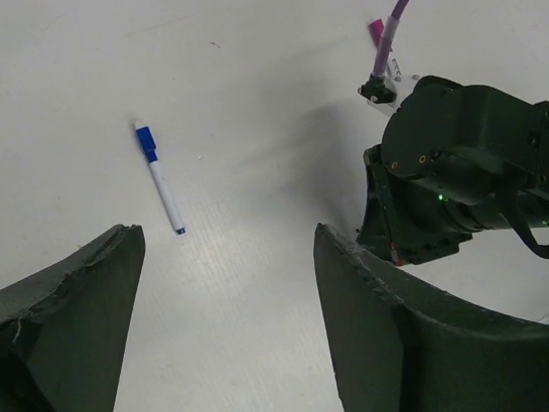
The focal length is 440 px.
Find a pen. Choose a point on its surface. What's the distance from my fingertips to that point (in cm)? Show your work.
Where the fingertips would meet: pixel (226, 228), depth ≈ 14.9 cm
Pen: pixel (143, 130), depth ≈ 40.4 cm
Ahead = object depth − fingertip depth = 40.4 − 14.9 = 25.5 cm
Right of the fingertips ≈ -7.9 cm
Down from the fingertips ≈ -5.9 cm
Distance = √(ahead² + right² + down²) = √(25.5² + (-7.9)² + (-5.9)²) = 27.3 cm
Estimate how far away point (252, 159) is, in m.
0.43
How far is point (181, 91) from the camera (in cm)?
42.9
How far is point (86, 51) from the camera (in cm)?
41.6
